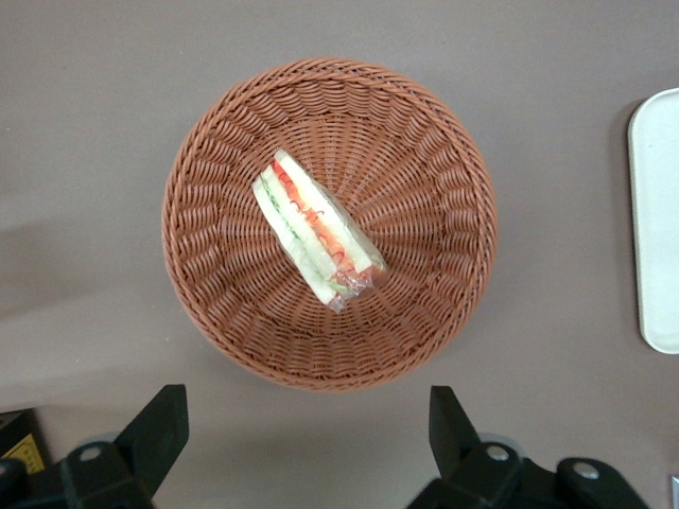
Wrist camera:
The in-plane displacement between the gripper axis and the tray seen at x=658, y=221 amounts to 0.33 m right and 0.05 m up.
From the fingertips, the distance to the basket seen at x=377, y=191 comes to 0.25 m.
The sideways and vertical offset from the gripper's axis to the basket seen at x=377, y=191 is 0.05 m right and 0.08 m up.
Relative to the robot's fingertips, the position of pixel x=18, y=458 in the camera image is lower.
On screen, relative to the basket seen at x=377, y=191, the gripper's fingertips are lower.
